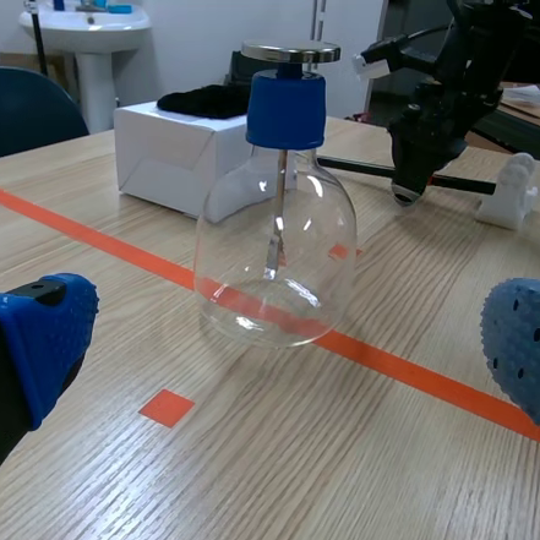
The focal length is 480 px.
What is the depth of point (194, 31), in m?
2.313
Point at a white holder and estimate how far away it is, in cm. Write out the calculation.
Location: (503, 208)
Opposite edges: (495, 224), (534, 159)
Size in the image = sqrt((534 - 495)^2 + (224 - 159)^2) = 76 px
Actual size: about 7.0 cm
Depth = focal length * actual size / size in the image = 480 * 7.0 / 76 = 44.2 cm
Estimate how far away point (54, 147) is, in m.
0.569
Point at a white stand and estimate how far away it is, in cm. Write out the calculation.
Location: (96, 67)
Opposite edges: (79, 94), (113, 90)
Size in the image = sqrt((113 - 79)^2 + (94 - 90)^2) = 34 px
Actual size: about 15.6 cm
Depth = focal length * actual size / size in the image = 480 * 15.6 / 34 = 220.2 cm
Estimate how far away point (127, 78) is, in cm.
235.1
